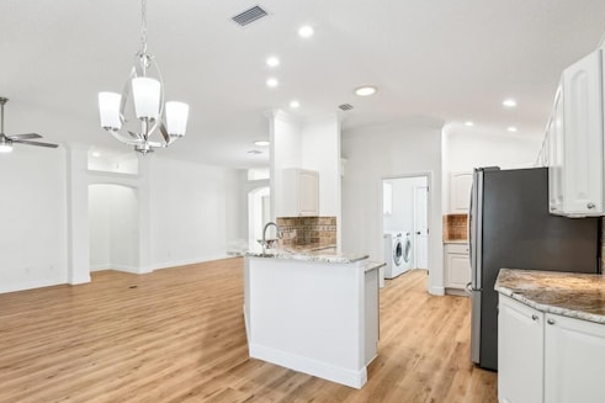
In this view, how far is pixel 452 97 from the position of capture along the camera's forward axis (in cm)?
433

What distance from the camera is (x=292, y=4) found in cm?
238

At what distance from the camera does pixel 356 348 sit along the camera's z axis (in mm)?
2753

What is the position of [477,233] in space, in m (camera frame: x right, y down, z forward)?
(1.55, 0.29, 3.21)

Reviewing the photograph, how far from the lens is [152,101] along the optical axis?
1.92m

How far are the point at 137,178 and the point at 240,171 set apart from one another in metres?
3.82

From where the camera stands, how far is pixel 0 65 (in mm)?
3121

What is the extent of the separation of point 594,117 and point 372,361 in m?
2.48

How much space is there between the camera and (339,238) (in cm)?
546

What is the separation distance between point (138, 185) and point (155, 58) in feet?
18.5

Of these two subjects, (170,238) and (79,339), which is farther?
(170,238)

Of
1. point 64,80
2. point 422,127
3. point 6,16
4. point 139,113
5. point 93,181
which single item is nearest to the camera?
point 139,113

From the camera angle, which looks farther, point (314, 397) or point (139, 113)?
point (314, 397)

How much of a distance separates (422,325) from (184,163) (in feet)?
24.4

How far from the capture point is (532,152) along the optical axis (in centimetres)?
608

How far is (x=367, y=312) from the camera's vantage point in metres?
2.99

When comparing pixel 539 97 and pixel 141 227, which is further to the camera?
pixel 141 227

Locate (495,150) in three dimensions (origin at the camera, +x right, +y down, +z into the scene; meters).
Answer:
(3.27, -0.85, 6.22)

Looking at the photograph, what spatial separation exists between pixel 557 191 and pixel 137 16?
3.14 metres

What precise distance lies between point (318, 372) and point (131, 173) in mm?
7658

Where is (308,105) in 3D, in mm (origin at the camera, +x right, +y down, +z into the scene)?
(63, -1269, 4654)

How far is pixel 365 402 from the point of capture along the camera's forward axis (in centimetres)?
253

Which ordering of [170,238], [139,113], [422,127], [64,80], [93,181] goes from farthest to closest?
[170,238] → [93,181] → [422,127] → [64,80] → [139,113]
